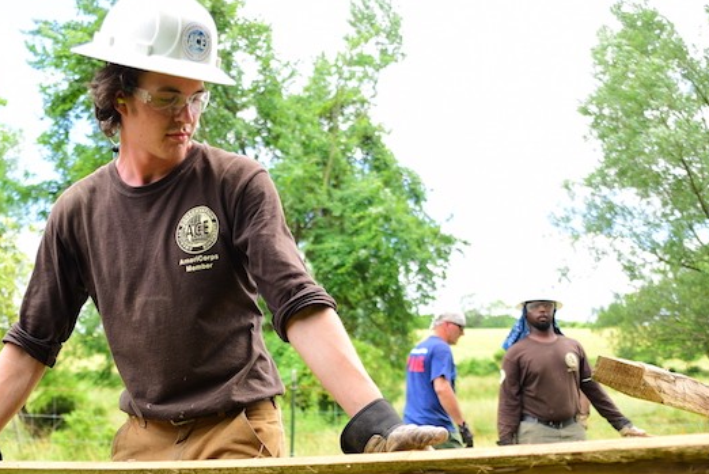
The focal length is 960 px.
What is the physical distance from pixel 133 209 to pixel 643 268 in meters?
13.0

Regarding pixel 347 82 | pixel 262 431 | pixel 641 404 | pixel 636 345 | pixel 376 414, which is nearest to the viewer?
pixel 376 414

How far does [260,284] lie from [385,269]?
17058 millimetres

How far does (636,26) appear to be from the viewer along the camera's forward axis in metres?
15.2

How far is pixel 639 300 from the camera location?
14.2 metres

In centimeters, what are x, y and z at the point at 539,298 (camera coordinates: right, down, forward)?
(124, 42, 664)

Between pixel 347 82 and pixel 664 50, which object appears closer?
pixel 664 50

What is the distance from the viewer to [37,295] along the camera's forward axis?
2.57 meters

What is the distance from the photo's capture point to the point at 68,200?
100 inches

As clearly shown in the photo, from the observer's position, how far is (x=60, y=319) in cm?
259

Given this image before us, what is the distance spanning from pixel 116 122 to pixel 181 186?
12.8 inches

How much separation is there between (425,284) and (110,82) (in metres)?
17.9

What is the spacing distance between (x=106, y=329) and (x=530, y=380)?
4.35 m

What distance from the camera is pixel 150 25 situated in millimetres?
2334

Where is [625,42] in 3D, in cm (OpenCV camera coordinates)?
(394, -283, 1488)

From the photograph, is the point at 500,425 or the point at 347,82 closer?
the point at 500,425

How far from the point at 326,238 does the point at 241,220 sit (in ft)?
55.2

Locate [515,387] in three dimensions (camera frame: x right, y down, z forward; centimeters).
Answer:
(105, 100, 645)

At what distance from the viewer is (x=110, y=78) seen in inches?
94.4

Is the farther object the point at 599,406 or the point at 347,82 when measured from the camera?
the point at 347,82

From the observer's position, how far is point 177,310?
2.32 meters

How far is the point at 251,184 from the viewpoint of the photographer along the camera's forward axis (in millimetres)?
2342

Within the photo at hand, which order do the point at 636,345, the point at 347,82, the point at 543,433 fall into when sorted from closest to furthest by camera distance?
1. the point at 543,433
2. the point at 636,345
3. the point at 347,82
